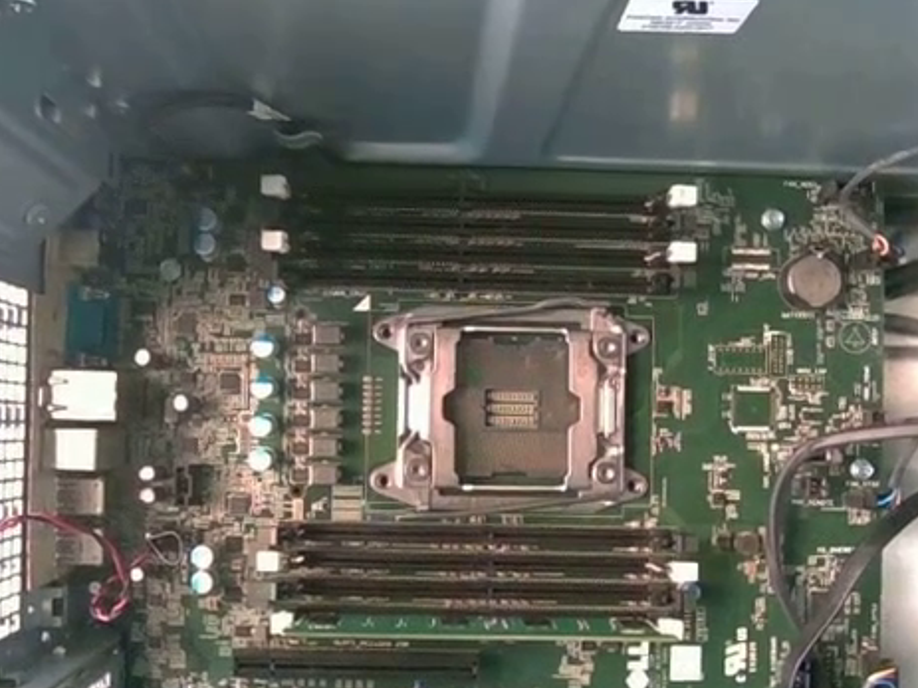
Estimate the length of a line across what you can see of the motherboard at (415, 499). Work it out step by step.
Actual size ≈ 24.7 cm
Opposite edges: (110, 494), (767, 506)
Size in the image = √((767 − 110)² + (506 − 494)²) = 657 px
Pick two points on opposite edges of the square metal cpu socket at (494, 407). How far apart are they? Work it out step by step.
Actual size ≈ 8.3 cm
Opposite edges: (399, 407), (623, 407)
Size in the image = 623 − 399 = 224 px
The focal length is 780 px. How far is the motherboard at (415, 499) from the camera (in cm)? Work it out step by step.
Distance from the camera = focal length × actual size / size in the image = 780 × 24.7 / 657 = 29.3 cm
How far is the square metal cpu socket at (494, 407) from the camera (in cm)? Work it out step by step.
Distance from the camera = focal length × actual size / size in the image = 780 × 8.3 / 224 = 28.9 cm
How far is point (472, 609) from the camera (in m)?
0.291
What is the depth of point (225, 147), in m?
0.281
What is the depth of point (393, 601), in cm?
29.2
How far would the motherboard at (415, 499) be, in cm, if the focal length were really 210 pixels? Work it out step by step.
Distance from the camera = focal length × actual size / size in the image = 210 × 24.7 / 657 = 7.9 cm
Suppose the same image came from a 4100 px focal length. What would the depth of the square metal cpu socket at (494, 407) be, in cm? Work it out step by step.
Distance from the camera = focal length × actual size / size in the image = 4100 × 8.3 / 224 = 151.9 cm
